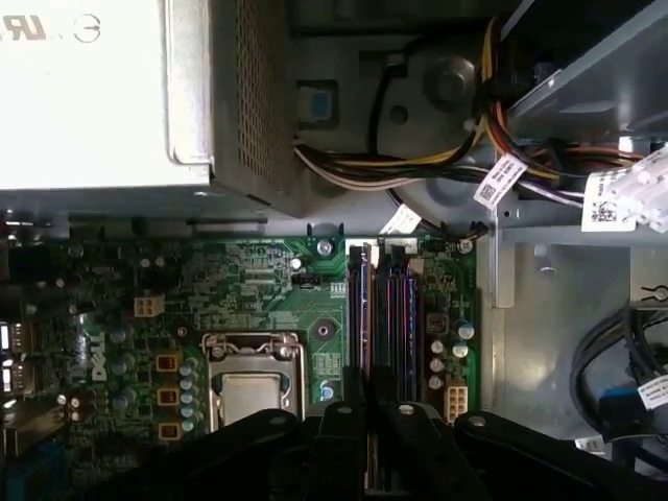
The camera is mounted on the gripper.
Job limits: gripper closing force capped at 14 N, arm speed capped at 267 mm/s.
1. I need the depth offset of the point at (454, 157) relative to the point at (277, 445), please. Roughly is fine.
106 mm.
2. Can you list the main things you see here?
Motherboard, power supply, memory slots, processor, cables, white labels, black gripper
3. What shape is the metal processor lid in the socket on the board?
It is roughly square with flat edges.
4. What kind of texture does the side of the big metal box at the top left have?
A mesh of small holes
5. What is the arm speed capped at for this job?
267 mm/s
